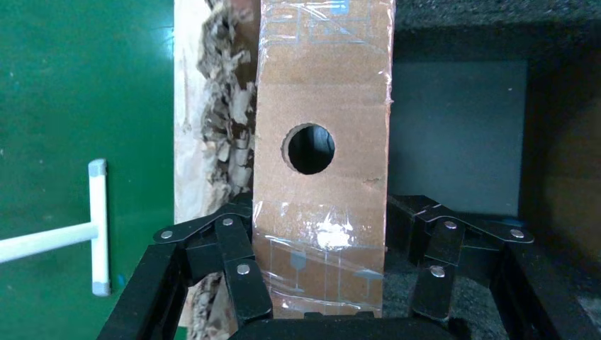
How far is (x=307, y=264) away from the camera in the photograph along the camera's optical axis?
0.404ft

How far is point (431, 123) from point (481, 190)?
0.084m

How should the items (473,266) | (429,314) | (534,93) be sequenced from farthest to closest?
(534,93) > (473,266) > (429,314)

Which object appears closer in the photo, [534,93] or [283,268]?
[283,268]

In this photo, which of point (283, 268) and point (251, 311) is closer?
point (251, 311)

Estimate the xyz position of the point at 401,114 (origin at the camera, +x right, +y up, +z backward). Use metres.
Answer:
(0.104, 0.062, -0.319)

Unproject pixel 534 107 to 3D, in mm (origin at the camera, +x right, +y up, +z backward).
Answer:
(221, 63, -290)

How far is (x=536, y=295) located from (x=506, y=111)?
266 millimetres

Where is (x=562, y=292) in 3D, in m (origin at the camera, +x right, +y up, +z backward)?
(0.074, -0.033, -0.086)

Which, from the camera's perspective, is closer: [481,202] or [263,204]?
[263,204]

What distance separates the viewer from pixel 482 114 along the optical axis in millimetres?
301

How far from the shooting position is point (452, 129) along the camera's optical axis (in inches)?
12.15

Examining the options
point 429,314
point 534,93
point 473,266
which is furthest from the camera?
point 534,93

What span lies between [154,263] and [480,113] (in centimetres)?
31.4

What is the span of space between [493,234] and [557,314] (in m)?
0.035

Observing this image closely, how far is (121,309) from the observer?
8.4 cm

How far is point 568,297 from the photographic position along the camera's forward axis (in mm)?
84

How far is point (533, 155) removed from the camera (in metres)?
0.294

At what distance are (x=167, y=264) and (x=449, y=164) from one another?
29.0 centimetres

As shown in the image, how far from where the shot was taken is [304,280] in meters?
0.123

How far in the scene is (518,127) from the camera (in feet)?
0.968

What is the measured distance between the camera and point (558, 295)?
0.085m

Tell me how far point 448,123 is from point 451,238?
0.768 ft
